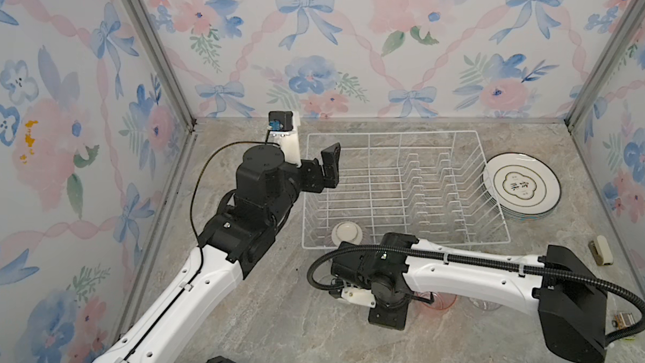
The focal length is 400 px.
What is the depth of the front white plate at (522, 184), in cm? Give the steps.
Physical size: about 19.4 cm
Edge pixels: (485, 184), (559, 184)
Apparent size = 559 - 485 = 74 px
Distance = focal length * physical size / apparent size = 400 * 19.4 / 74 = 104.9 cm
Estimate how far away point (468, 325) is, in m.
0.85
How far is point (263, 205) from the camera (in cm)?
54.9
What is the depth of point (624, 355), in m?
0.82
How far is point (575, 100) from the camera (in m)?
1.21
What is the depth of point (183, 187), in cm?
109.6
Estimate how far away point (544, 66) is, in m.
1.12
